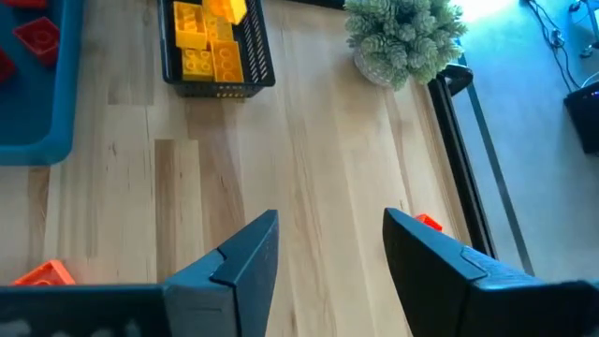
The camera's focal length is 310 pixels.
Should a person facing the camera turn right to look at the yellow brick at [197, 62]?
[a] yes
[b] no
Answer: [a]
Would pulling the orange-red block at [51, 274] toward the yellow block at [190, 26] mean dragging it to the left in the image?
[a] yes
[b] no
Answer: [b]
If you widened the canvas to add room next to the orange-red block at [51, 274] on the side away from the yellow block at [190, 26], which edge would you extend, left or right?
[a] left
[b] right
Answer: [a]
Ranked by vertical place in the image, with rank 1 nearest the top edge, which of the yellow block at [190, 26] or the orange-red block at [51, 274] has the lower-numbered rank?
[a] the yellow block
[b] the orange-red block
Answer: [a]
Once the photo is flipped left to right, which side of the frame holds the yellow brick at [197, 62], right or left?
[a] right
[b] left
Answer: [a]
Which of the yellow block at [190, 26] or the orange-red block at [51, 274] has the larger y coordinate if y increases downward in the image?
[a] the orange-red block
[b] the yellow block
Answer: [a]
